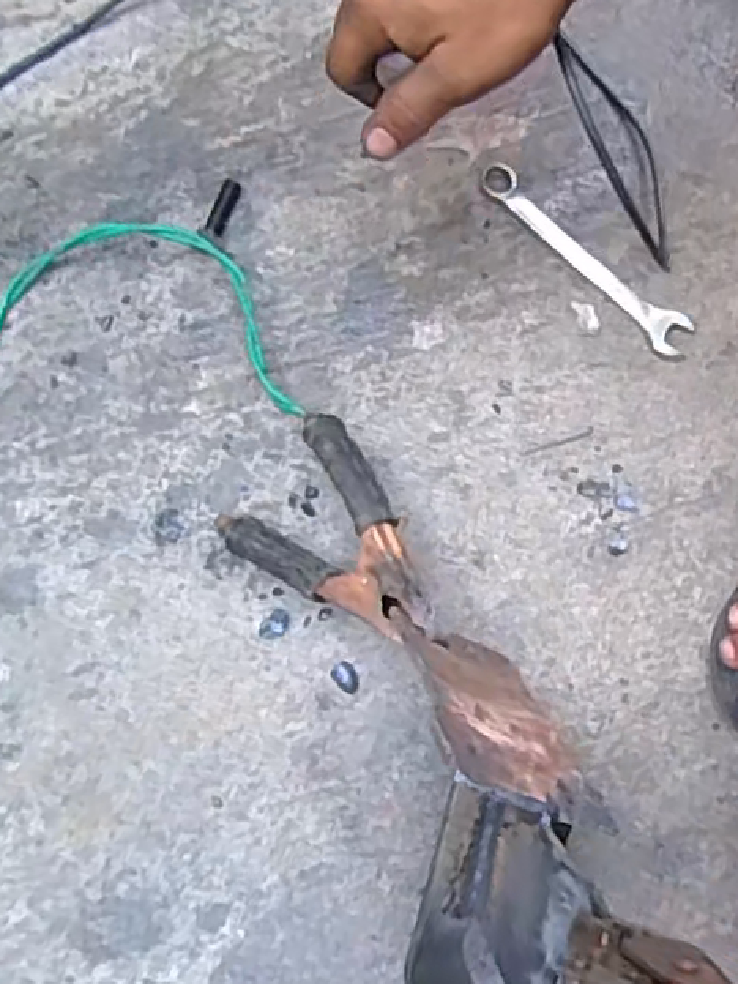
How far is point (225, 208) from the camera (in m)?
0.585
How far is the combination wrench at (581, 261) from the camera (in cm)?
58.8
